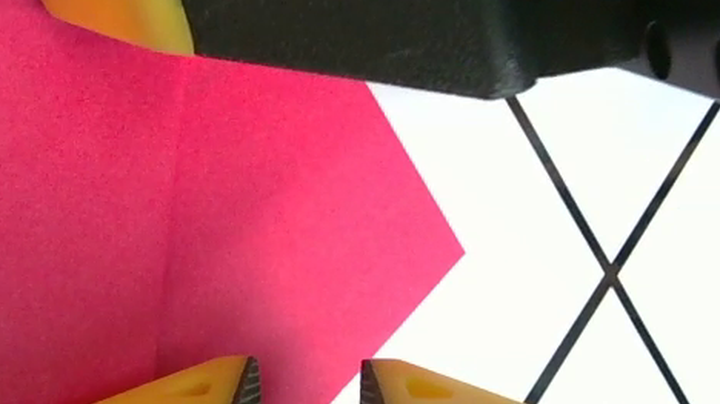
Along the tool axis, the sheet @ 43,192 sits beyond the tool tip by 10 millimetres.
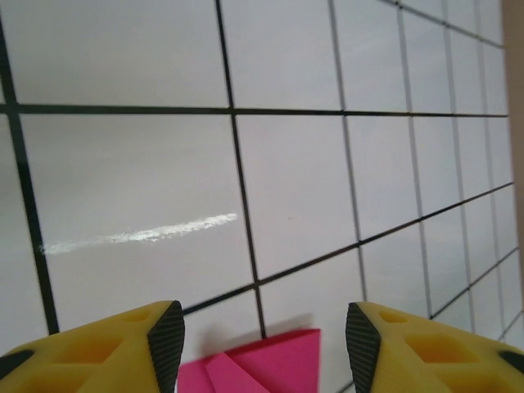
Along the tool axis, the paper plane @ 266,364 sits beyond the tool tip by 56 millimetres.
